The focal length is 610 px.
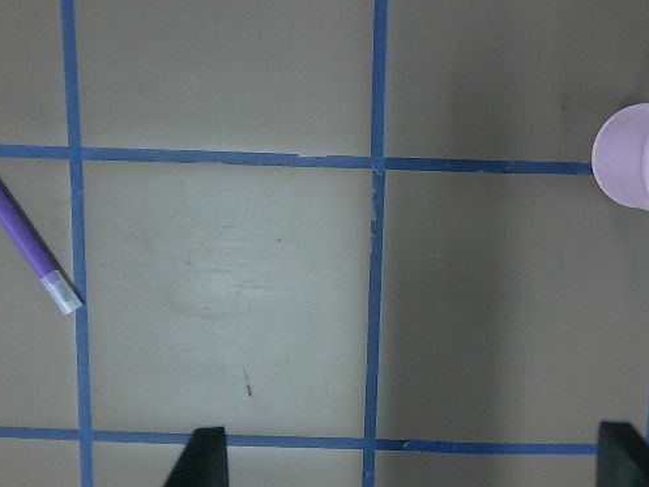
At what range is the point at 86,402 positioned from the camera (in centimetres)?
53.2

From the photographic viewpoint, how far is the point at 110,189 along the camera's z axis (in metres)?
0.497

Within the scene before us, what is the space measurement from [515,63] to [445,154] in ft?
0.289

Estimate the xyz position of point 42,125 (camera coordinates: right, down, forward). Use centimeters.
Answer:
(-22.3, -9.4, 49.1)

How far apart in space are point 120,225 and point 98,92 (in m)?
0.107

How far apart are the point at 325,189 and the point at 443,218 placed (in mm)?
98

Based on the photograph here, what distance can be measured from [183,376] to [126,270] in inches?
3.97

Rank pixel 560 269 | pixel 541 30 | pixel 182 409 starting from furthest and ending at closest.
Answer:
pixel 182 409 → pixel 560 269 → pixel 541 30

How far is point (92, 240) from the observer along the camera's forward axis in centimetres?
50.6

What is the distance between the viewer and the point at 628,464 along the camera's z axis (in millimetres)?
126

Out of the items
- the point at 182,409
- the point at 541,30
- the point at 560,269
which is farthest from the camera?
the point at 182,409

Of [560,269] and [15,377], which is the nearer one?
[560,269]

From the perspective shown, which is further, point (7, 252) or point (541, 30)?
point (7, 252)

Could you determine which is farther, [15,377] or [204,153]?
[15,377]

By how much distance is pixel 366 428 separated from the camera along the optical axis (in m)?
0.521

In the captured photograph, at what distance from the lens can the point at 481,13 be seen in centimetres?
45.3

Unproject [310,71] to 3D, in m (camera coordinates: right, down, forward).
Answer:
(-0.011, -0.135, 0.469)

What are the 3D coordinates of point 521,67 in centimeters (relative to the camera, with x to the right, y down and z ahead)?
(15.3, -13.7, 45.8)

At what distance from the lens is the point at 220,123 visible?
0.481 m

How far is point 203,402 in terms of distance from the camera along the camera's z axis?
52.6 cm

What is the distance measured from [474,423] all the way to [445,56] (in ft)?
1.000

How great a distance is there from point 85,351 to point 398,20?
0.373 m

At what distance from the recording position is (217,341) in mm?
515
